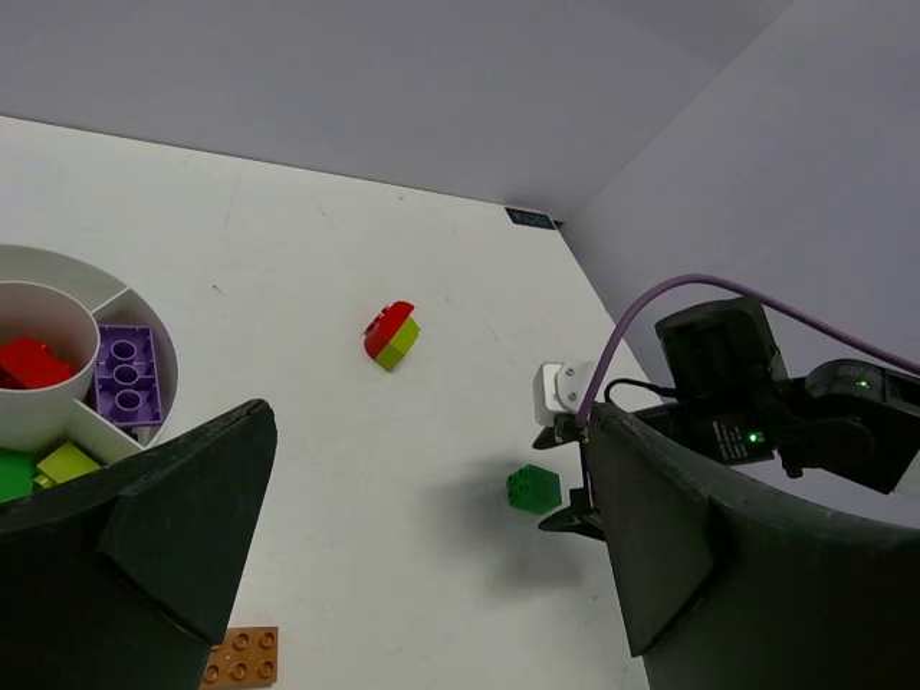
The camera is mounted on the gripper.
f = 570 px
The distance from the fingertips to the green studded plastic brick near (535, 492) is 40 centimeters.
